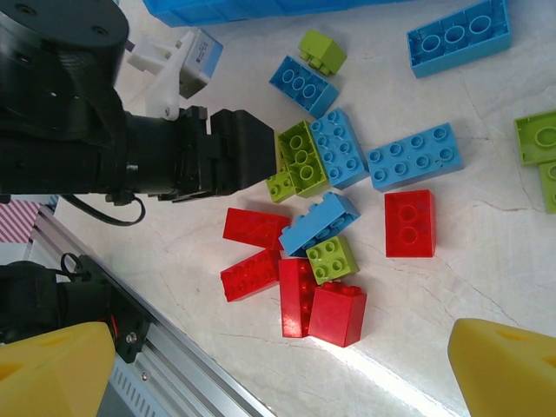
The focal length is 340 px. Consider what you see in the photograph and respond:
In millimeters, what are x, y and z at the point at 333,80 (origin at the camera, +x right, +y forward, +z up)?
(56, 323, 123)

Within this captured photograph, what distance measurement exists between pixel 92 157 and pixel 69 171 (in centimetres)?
1.5

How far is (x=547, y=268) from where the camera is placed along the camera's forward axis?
0.21m

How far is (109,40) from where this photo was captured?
6.03 inches

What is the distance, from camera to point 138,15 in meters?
0.55

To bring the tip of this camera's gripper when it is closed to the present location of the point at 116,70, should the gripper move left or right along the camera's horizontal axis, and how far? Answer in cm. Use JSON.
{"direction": "left", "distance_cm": 7.8}

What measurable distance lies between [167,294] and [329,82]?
30.5cm

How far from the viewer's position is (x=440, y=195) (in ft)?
0.84

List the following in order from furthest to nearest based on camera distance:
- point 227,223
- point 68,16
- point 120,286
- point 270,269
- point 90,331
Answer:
point 120,286 > point 227,223 > point 270,269 > point 68,16 > point 90,331

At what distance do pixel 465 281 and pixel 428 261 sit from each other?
2.7 cm

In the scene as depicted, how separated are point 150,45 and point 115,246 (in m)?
0.32

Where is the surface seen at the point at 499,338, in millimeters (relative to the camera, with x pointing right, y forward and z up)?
(51, 76, -29)

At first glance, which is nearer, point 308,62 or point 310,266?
point 310,266

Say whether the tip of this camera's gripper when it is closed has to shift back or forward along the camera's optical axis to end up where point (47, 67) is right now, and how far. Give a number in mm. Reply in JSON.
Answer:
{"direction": "forward", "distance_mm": 52}

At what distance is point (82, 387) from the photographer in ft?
0.26

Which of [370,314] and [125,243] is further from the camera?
[125,243]

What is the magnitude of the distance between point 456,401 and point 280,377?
5.72 inches

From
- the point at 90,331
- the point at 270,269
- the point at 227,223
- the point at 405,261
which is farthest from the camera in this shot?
the point at 227,223

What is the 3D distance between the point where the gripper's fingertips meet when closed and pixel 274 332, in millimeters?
242

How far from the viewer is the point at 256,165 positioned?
0.26 meters

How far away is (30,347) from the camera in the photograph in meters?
0.07

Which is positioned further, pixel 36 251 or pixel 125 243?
pixel 36 251

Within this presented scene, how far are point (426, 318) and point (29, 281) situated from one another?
408mm

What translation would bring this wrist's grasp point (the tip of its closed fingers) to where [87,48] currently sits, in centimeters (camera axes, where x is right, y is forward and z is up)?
(-8.1, 5.2, 10.4)

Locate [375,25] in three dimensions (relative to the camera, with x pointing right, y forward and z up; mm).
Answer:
(92, 306, 166)

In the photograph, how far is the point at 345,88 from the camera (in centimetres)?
31.5

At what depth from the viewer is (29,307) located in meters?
0.36
